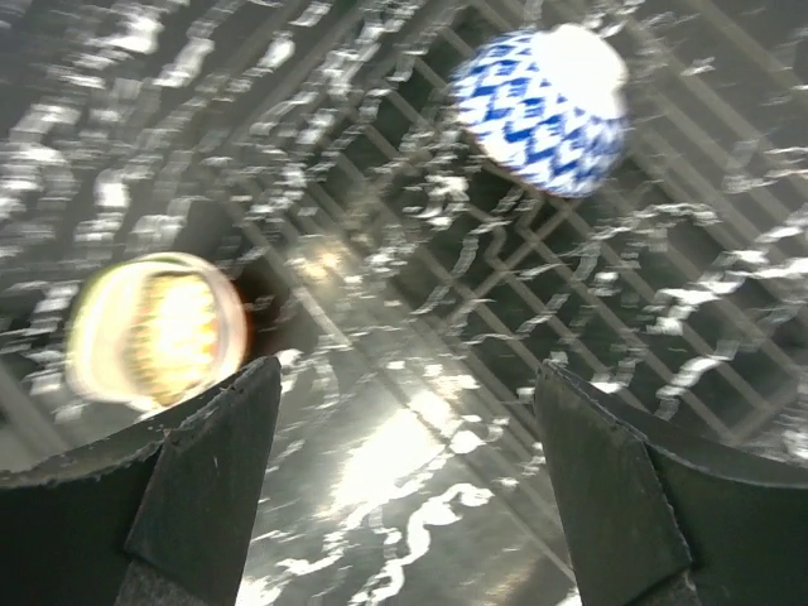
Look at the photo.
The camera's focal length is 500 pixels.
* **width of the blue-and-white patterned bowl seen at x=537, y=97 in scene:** 10.2 centimeters
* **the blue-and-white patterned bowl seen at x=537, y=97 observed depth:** 26.4 centimeters
